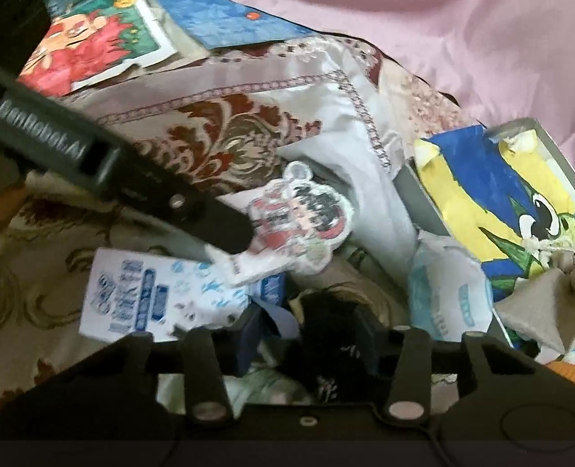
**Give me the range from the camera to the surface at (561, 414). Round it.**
approx. 4 cm

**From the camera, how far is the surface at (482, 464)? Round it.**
approx. 4 cm

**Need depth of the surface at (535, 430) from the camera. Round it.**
approx. 4 cm

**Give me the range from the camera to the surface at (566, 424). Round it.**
approx. 4 cm

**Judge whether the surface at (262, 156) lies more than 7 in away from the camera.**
yes

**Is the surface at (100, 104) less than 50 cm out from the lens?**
yes

